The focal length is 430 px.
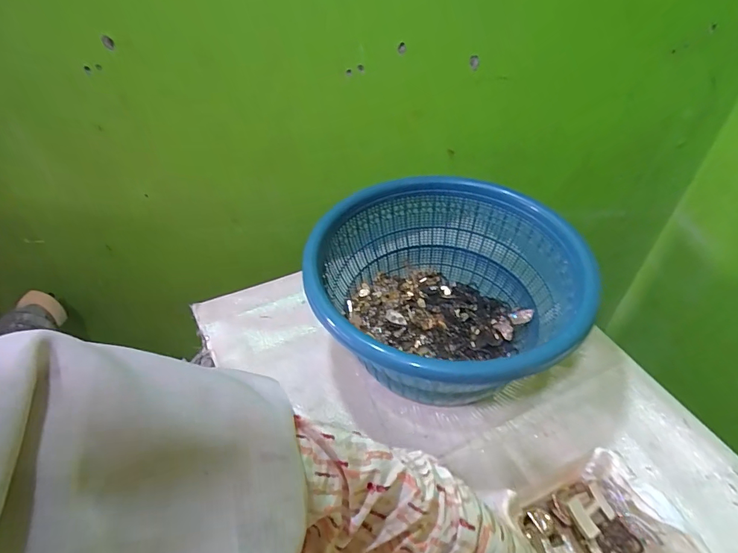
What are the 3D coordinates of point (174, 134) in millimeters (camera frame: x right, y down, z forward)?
(-466, -342, 1036)

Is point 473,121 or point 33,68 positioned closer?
point 33,68

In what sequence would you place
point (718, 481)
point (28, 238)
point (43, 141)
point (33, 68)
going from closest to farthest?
1. point (718, 481)
2. point (33, 68)
3. point (43, 141)
4. point (28, 238)

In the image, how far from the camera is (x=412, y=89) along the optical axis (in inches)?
42.79

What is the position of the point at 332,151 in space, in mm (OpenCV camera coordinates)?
(-100, -342, 1181)

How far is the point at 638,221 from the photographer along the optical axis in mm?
1227

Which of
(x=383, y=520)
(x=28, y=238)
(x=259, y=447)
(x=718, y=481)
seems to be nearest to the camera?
(x=259, y=447)

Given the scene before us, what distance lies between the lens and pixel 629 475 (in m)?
0.491

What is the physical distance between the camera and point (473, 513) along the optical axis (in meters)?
0.317

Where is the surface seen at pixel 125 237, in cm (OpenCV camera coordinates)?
(-66.7, -10.8, 118.6)

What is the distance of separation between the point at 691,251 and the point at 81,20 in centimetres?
151.0

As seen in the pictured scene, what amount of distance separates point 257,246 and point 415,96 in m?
0.600

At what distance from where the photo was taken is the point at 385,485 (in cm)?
29.3

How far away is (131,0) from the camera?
75.2 cm

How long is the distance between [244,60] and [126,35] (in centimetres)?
22.0

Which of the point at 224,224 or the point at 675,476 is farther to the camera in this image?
the point at 224,224

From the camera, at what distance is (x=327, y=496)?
0.276 meters

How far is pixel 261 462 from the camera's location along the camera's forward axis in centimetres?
24.7

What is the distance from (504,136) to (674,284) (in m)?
0.641

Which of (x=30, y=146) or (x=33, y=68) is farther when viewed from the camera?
(x=30, y=146)

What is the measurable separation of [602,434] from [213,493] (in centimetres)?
57.1

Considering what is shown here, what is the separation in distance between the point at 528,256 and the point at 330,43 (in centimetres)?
56.9

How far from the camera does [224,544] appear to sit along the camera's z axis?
0.668 ft
